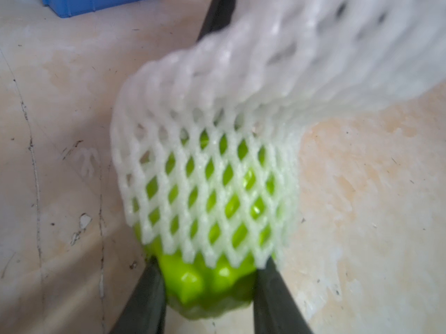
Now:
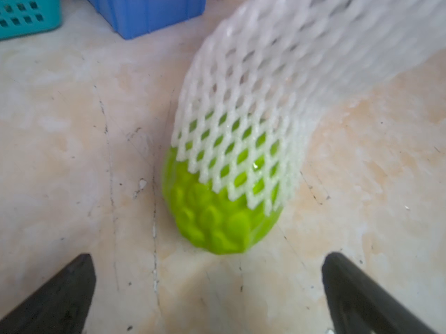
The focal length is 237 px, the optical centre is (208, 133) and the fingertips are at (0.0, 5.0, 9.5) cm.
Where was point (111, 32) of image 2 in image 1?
[40, 4]
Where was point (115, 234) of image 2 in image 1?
[43, 300]
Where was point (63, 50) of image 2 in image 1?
out of view
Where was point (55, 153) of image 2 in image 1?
out of view
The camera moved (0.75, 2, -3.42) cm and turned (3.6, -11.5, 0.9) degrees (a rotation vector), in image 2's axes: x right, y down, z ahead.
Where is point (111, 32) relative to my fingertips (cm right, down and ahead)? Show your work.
Match in image 1: (40, 4)
Lens distortion: small
Without the rotation = (40, 4) rotated by (-3.6, 11.5, -0.9) degrees = (105, 37)
Disparity in x = 105 - 111 = -6 px, too small to triangulate
Estimated depth ≈ 27.7 cm
Right of the camera ≈ -11.3 cm
Down from the camera ≈ -11.1 cm
Offset = (right, down, depth) - fingertips = (-11.3, -11.1, 27.7) - (0.0, 5.0, 9.5) = (-11.3, -16.1, 18.2) cm
Between the fingers? no
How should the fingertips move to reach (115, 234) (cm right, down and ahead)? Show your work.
Match in image 1: (43, 300)
Lens distortion: small
Without the rotation = (43, 300) rotated by (-3.6, 11.5, -0.9) degrees = (103, 305)
Disparity in y = 305 - 234 = 71 px
Pixels from centre = 305 - 133 = 172 px
Depth = (focal length × move down - pixels from centre × move ahead) / disparity = (237 × 2 - 172 × (-3.42)) / 71 = (474 - (-588.24)) / 71 = 1062.24 / 71 = 15.0 cm
Right of the camera ≈ -5.9 cm
Down from the camera ≈ 6.0 cm
Offset = (right, down, depth) - fingertips = (-5.9, 6.0, 15.0) - (0.0, 5.0, 9.5) = (-5.9, 1.0, 5.5) cm
Between the fingers? no
